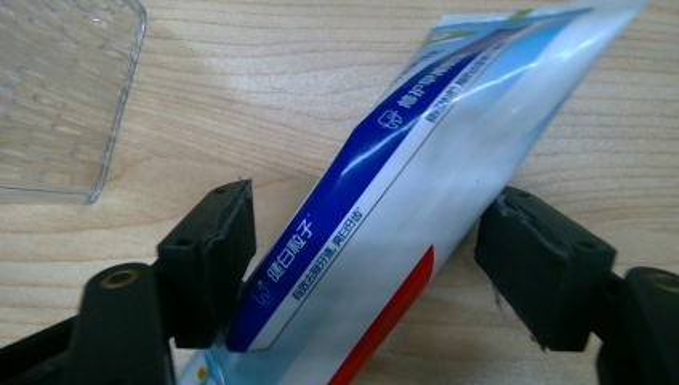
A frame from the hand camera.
Q1. Can you tell me which is farther away, the toothpaste tube at 417,199 or point 574,166?
[A] the toothpaste tube at 417,199 [B] point 574,166
A1. [B] point 574,166

Q2. So how far away from us is point 450,241 in this picture?
[A] 83 millimeters [B] 59 millimeters
A2. [A] 83 millimeters

Q3. For this image, determine the depth of point 471,340.
[A] 109 millimeters [B] 184 millimeters
A3. [A] 109 millimeters

